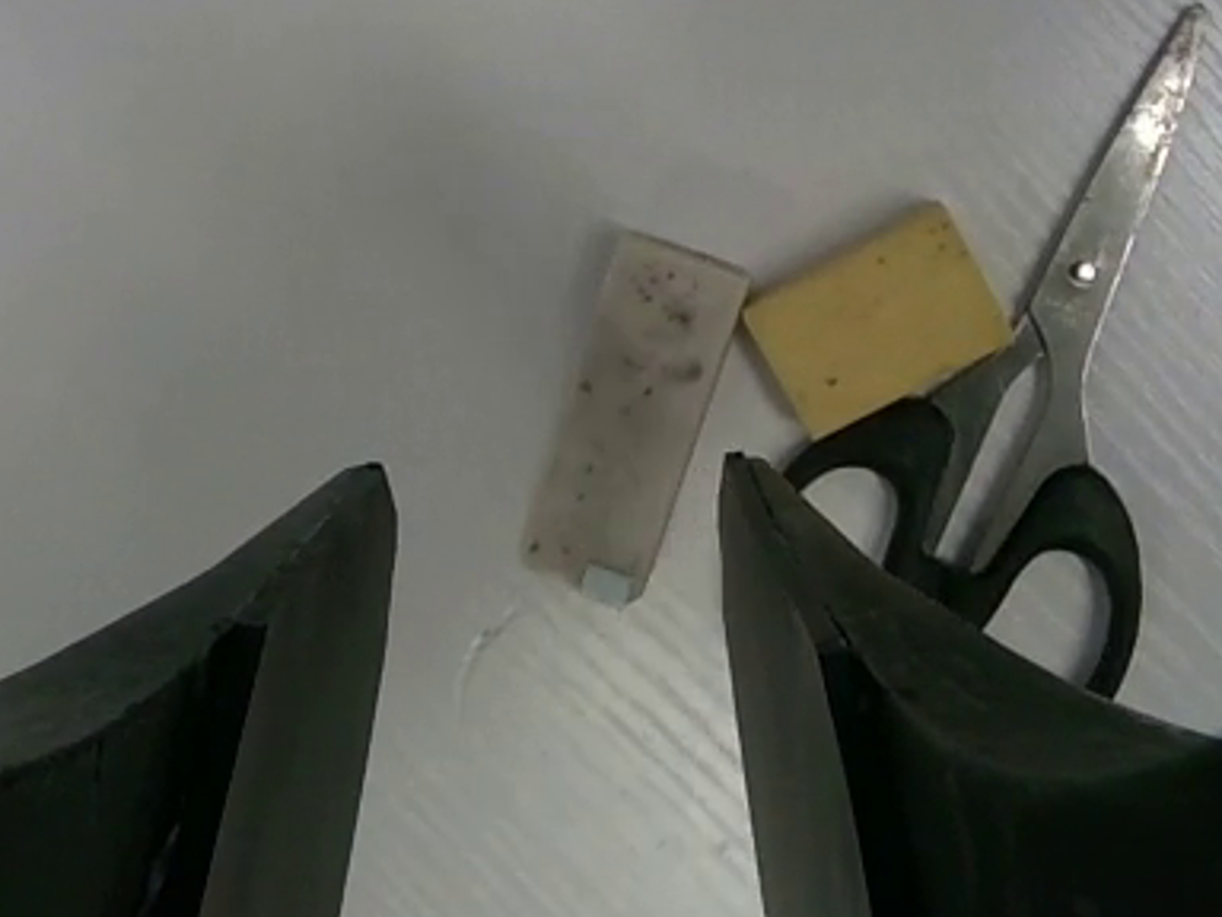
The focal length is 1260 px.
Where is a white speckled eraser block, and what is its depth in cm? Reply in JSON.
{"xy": [673, 300], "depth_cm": 18.8}
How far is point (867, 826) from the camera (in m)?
0.063
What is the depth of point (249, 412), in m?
0.211
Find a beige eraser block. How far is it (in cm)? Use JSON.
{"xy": [898, 313], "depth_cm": 17.8}
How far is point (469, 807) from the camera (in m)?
0.213
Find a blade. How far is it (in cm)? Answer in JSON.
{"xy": [1083, 275], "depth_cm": 18.0}
